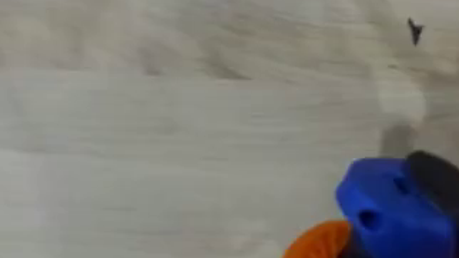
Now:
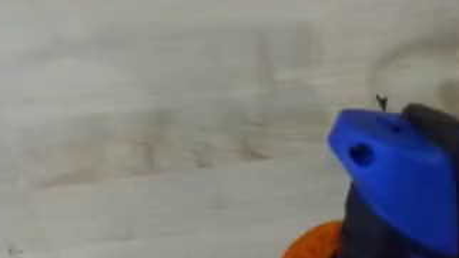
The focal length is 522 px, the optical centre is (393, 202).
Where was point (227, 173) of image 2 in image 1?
[185, 88]
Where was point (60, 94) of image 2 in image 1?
out of view
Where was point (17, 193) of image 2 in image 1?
out of view
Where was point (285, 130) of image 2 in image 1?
[273, 44]
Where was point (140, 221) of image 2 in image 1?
[61, 132]
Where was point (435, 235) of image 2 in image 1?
moved
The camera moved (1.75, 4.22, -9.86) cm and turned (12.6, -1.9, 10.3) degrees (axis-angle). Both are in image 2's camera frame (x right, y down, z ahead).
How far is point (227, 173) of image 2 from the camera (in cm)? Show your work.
Match in image 1: (185, 88)
Lens distortion: small
With the camera's turn undone = (185, 88) rotated by (-12.6, 1.9, -10.3) degrees = (201, 241)
Parallax in y = 241 − 173 = 68 px
Pixels from centre = 241 − 202 = 39 px
Depth = (focal length × move down − pixels from centre × move ahead) / parallax = (522 × 4.22 − 39 × (-9.86)) / 68 = (2202.84 − (-384.54)) / 68 = 2587.38 / 68 = 38.0 cm
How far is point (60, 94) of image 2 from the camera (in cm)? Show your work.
Match in image 1: out of view, so can't triangulate
Depth by eye ≈ 37.3 cm
